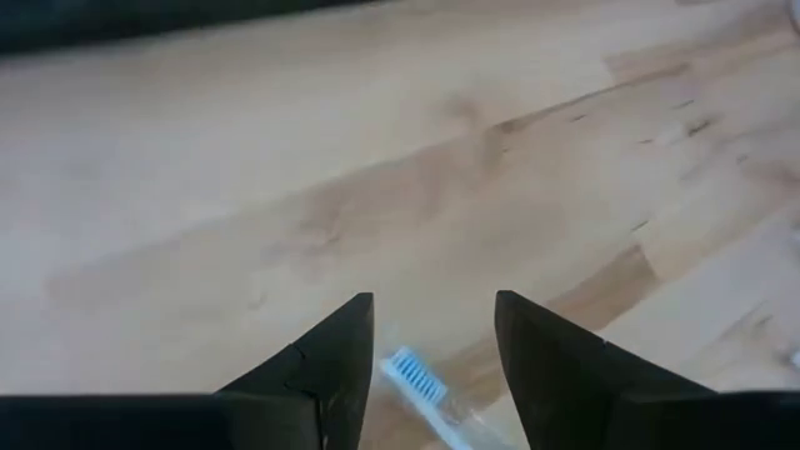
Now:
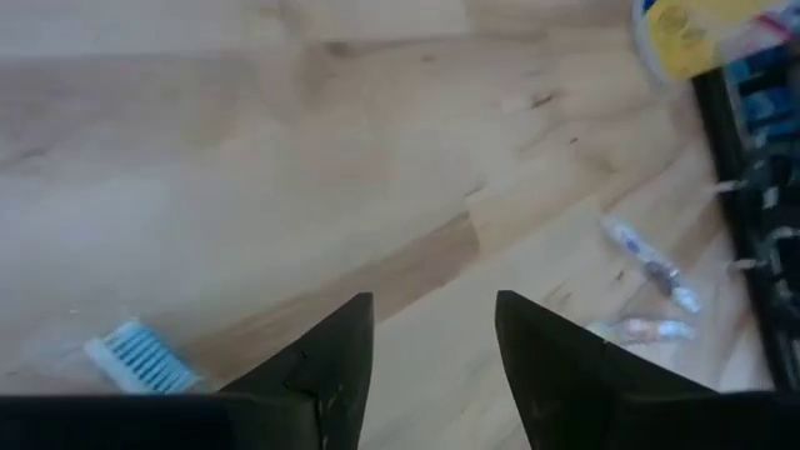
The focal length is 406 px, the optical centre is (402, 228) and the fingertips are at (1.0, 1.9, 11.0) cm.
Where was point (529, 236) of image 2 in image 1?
[706, 261]
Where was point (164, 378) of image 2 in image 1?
[429, 388]
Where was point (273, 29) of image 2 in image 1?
[458, 124]
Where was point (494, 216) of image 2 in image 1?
[665, 246]
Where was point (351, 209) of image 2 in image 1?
[533, 254]
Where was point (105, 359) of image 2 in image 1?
[394, 373]
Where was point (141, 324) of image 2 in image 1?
[411, 348]
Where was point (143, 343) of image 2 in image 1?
[413, 362]
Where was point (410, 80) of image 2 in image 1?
[568, 138]
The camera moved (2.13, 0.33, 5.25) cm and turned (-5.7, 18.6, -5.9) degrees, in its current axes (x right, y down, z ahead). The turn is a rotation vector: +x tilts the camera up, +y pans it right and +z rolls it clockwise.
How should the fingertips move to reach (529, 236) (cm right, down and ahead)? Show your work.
Match in image 1: (706, 261)
Lens distortion: small
Without the rotation = (706, 261) rotated by (5.7, -18.6, 5.9) degrees = (533, 238)
Disparity in x = 533 − 529 = 4 px, too small to triangulate
Depth ≈ 26.6 cm
Right of the camera = (x − centre x) × depth / focal length = (529 − 402) × 26.6 / 406 = 8.3 cm
Down from the camera = (y − centre y) × depth / focal length = (236 − 228) × 26.6 / 406 = 0.5 cm
Offset = (right, down, depth) − fingertips = (8.3, 0.5, 26.6) − (1.0, 1.9, 11.0) = (7.3, -1.4, 15.6) cm
Between the fingers? no
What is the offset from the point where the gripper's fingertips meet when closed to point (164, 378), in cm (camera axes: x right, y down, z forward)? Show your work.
Match in image 1: (429, 388)
Lens distortion: small
Without the rotation = (429, 388) rotated by (5.7, -18.6, 5.9) degrees = (281, 343)
Disparity in x = 281 − 164 = 117 px
Pixels from centre = 281 − 402 = -121 px
Depth = (focal length × move right − pixels from centre × move ahead) / disparity = (406 × 2.13 − (-121) × 5.25) / 117 = (864.78 − (-635.25)) / 117 = 1500.03 / 117 = 12.8 cm
Right of the camera = (x − centre x) × depth / focal length = (164 − 402) × 12.8 / 406 = -7.5 cm
Down from the camera = (y − centre y) × depth / focal length = (378 − 228) × 12.8 / 406 = 4.7 cm
Offset = (right, down, depth) − fingertips = (-7.5, 4.7, 12.8) − (1.0, 1.9, 11.0) = (-8.5, 2.8, 1.8) cm
Between the fingers? no
